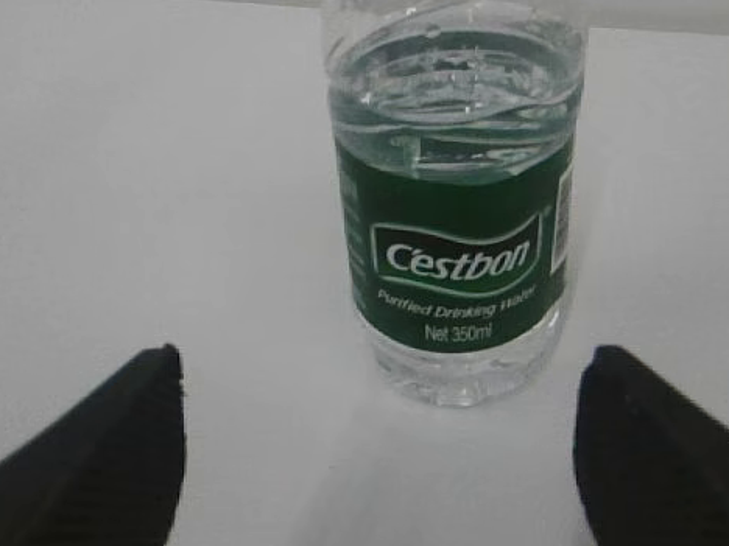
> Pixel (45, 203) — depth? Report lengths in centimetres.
30.6 cm.
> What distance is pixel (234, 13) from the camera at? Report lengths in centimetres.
Close to 43.5 cm.
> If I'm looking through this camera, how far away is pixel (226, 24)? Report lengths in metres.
It's about 0.425 m away.
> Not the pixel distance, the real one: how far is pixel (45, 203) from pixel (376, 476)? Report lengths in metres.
Around 0.185 m, point to point.
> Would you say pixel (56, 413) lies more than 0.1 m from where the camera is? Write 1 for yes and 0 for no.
1
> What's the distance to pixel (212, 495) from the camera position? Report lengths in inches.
That's 7.9 in.
